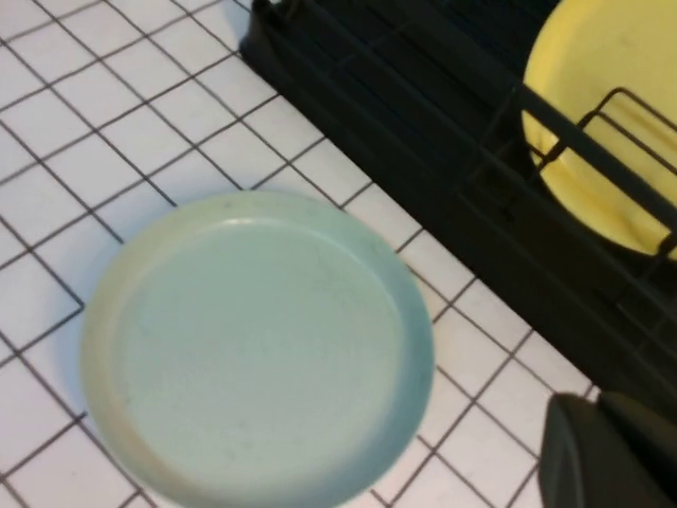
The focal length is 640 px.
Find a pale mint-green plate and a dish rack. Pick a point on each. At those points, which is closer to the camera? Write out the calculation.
Pale mint-green plate: pixel (257, 341), depth ~ 36.7 cm
Dish rack: pixel (419, 143), depth ~ 44.9 cm
Comparison: 36.7 < 44.9
Closer: pale mint-green plate
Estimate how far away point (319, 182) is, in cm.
43.0
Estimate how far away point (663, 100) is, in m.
0.39
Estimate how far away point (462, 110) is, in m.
0.47
